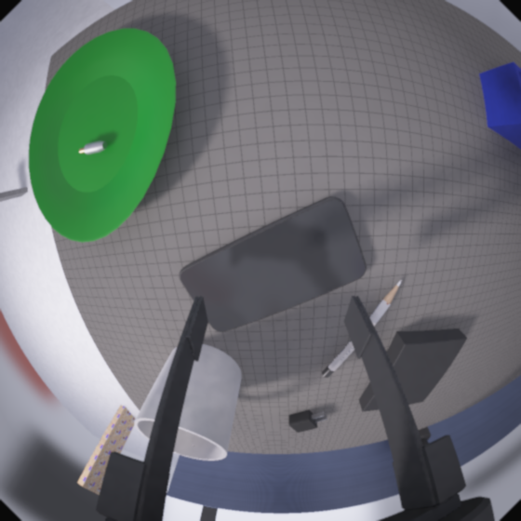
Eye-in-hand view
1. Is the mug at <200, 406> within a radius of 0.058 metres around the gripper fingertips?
No
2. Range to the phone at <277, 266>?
~0.160 metres
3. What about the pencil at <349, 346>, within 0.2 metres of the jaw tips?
Yes
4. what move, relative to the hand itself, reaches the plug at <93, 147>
Left 0.150 metres / up 0.104 metres / forward 0.065 metres
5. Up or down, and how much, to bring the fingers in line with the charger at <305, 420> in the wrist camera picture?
Down 0.198 metres
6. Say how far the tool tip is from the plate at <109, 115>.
~0.208 metres
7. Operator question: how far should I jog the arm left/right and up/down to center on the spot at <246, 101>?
Left 0.021 metres / up 0.121 metres
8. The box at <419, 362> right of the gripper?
Yes
